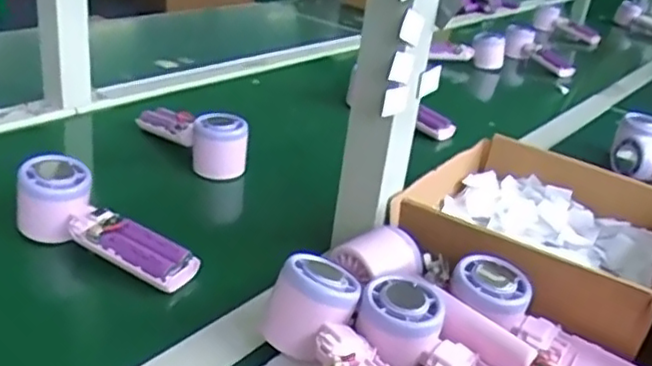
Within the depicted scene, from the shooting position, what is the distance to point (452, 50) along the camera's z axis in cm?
116.9

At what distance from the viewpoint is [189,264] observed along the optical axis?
0.52 metres

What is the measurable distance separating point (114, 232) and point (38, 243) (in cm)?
7.5

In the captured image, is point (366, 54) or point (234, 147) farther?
point (234, 147)

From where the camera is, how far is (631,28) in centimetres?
172.0

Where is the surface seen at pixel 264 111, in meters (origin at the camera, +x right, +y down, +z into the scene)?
(-0.085, -0.099, 0.927)

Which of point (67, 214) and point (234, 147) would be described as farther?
point (234, 147)

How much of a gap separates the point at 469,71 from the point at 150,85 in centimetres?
56.9

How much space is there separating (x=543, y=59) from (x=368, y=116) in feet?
2.65

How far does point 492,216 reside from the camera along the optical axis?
0.62m

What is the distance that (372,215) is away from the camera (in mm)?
536

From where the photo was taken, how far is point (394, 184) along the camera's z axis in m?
0.56

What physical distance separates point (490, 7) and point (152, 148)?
3.429ft

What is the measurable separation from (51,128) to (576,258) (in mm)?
581

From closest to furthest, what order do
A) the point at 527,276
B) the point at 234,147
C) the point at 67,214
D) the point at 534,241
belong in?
the point at 527,276 < the point at 67,214 < the point at 534,241 < the point at 234,147

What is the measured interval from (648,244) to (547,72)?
680 millimetres

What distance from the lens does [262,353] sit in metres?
0.44

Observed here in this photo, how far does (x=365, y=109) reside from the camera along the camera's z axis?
19.81 inches

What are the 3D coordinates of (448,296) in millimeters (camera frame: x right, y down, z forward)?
(85, 79, 466)

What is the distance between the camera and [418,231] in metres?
0.53

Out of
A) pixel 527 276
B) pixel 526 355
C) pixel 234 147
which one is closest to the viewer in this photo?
pixel 526 355

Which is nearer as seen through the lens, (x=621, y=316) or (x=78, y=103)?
(x=621, y=316)

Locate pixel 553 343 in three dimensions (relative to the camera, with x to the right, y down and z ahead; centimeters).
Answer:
(16.1, 11.3, 47.2)
